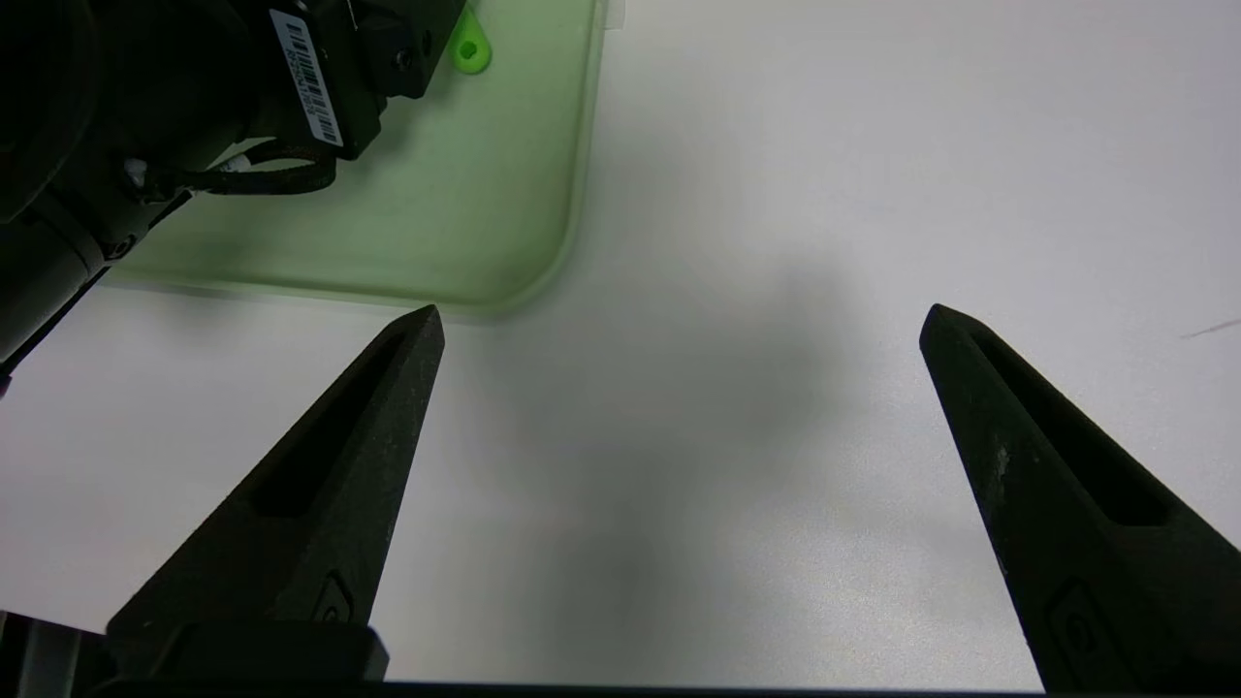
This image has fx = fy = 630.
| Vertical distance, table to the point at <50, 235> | 0.10 m |
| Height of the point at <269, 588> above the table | 0.16 m |
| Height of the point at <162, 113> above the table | 0.09 m |
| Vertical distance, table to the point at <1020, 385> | 0.11 m |
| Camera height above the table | 0.21 m |
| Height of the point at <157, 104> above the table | 0.09 m |
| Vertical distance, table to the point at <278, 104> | 0.06 m |
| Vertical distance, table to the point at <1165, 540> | 0.13 m |
